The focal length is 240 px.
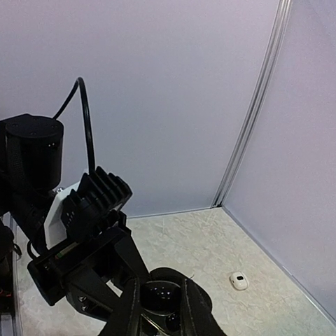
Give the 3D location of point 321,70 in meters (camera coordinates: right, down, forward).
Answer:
(0.453, -0.281, 0.561)

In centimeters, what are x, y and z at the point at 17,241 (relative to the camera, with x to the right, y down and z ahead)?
(-37.2, 18.3, 49.1)

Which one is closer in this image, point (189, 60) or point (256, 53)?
point (189, 60)

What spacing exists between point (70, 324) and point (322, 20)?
3.291 ft

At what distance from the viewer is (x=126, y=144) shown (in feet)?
2.09

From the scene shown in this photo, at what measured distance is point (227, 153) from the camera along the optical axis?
2.771ft

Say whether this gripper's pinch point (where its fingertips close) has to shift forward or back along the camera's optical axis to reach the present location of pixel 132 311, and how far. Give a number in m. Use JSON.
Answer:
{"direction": "back", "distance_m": 0.025}

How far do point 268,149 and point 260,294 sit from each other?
455 mm

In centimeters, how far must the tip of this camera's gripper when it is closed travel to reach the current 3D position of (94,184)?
6.5

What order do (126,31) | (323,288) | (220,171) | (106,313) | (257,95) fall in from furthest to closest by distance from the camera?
(220,171) > (257,95) > (323,288) > (126,31) > (106,313)

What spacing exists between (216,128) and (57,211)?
0.68 metres

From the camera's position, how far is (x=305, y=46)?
0.59 meters

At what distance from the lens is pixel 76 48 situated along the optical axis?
0.45 metres

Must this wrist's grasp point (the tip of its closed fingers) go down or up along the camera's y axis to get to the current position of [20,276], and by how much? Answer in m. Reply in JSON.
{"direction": "down", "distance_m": 0.183}

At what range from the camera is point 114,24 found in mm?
463

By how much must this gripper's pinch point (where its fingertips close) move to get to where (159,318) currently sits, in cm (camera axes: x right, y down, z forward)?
(-0.1, 4.9, 4.5)

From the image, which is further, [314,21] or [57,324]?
[314,21]

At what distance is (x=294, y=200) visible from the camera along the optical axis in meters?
0.67

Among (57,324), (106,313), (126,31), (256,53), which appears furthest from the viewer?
(256,53)

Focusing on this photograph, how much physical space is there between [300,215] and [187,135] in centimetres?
42.8

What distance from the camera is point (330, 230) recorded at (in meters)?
0.55

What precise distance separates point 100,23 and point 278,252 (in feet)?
2.73

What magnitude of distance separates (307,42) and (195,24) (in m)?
0.36

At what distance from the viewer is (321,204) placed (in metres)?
0.58

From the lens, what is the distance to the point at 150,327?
141 millimetres

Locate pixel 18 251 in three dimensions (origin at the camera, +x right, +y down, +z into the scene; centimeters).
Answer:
(-35.1, 19.7, 46.4)
